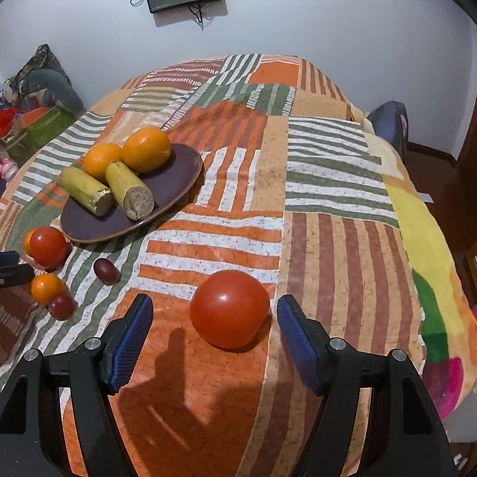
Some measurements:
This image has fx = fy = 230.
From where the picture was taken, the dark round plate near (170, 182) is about 10.2 in away.
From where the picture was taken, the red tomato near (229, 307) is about 4.8 in away.
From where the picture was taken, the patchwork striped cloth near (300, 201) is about 8.4 in away.
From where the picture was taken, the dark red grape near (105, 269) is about 7.1 in away.
